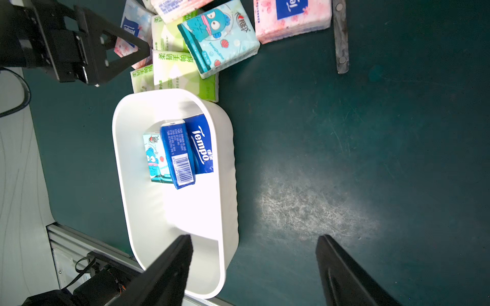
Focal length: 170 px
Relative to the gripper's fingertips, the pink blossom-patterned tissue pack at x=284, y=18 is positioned 1.1 in right, 4.7 in up and 5.6 in forward.
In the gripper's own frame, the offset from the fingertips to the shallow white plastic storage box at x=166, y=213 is 6.0 in left, 5.6 in down and 6.4 in forward.
